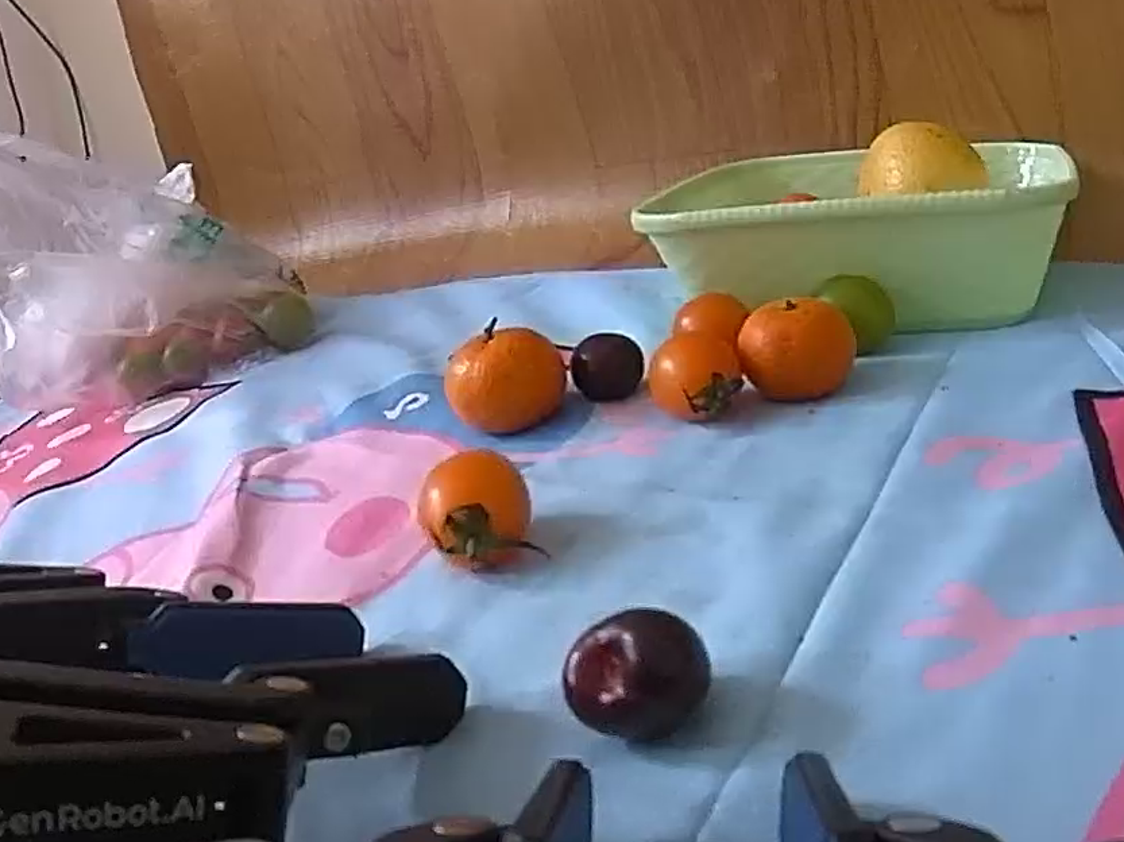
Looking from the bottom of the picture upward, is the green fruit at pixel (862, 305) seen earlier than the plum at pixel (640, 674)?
No.
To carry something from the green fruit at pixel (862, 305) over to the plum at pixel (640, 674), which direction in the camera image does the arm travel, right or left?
Left.
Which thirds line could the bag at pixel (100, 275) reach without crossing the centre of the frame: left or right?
Left.
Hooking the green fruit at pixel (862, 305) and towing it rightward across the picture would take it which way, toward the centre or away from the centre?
Away from the centre.
